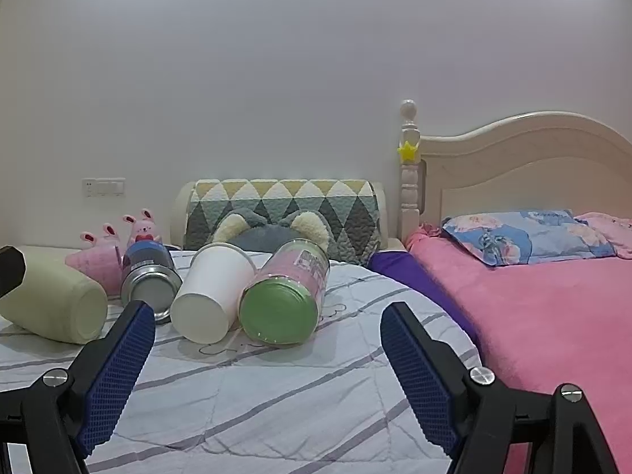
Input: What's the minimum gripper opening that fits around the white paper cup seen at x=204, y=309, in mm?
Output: 52
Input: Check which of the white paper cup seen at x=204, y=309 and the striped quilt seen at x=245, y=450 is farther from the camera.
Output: white paper cup
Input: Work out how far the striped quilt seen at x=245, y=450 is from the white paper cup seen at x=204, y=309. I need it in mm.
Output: 138
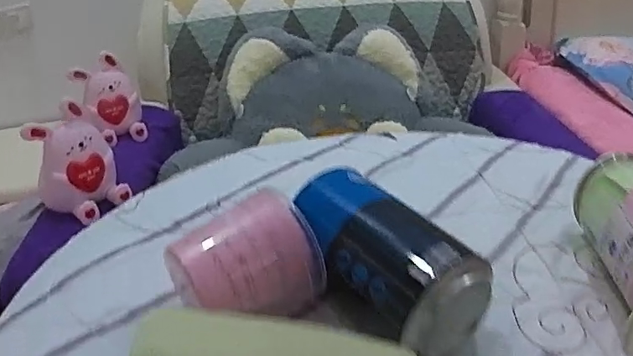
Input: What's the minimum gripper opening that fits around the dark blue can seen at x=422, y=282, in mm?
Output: 53
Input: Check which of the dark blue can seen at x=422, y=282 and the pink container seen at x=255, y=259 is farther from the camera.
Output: pink container
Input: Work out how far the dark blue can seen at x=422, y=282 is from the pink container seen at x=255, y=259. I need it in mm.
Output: 85
